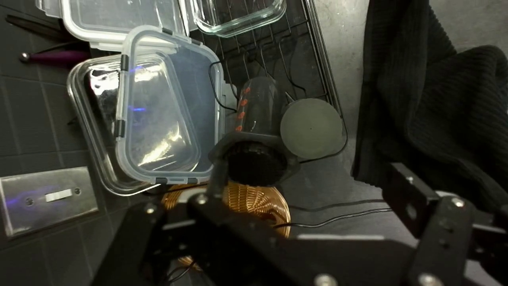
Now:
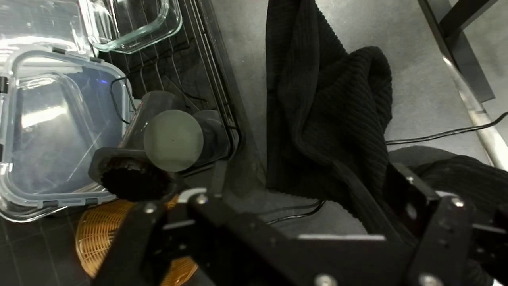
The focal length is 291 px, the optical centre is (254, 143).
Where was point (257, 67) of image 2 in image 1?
[352, 59]
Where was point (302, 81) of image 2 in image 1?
[409, 76]
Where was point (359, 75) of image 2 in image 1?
[487, 74]
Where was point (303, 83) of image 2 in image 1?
[411, 78]
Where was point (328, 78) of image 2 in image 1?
[438, 75]
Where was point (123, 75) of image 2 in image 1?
[217, 59]
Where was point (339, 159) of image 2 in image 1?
[456, 157]
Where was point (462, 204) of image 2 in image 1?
on the gripper
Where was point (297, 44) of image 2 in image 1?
[404, 38]
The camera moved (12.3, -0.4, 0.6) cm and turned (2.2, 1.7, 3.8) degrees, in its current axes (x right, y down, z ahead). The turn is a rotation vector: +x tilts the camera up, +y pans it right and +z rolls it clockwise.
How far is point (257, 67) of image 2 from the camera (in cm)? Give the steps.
In image 1: (352, 59)
Lens distortion: small
With the camera's turn undone = (352, 59) rotated by (-2.2, -1.7, -3.8) degrees = (336, 66)
Shift in x = 336 − 257 = 79 px
Pixels from centre = 336 − 254 = 82 px
Depth = (focal length × move right − pixels from centre × move ahead) / shift = (291 × 12.3 − 82 × 0.6) / 79 = (3579.3 − 49.2) / 79 = 3530.1 / 79 = 44.7 cm
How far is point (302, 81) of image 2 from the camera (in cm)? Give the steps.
In image 1: (409, 76)
Lens distortion: small
With the camera's turn undone = (409, 76) rotated by (-2.2, -1.7, -3.8) degrees = (393, 79)
Shift in x = 393 − 302 = 91 px
Pixels from centre = 393 − 254 = 139 px
Depth = (focal length × move right − pixels from centre × move ahead) / shift = (291 × 12.3 − 139 × 0.6) / 91 = (3579.3 − 83.4) / 91 = 3495.9 / 91 = 38.4 cm
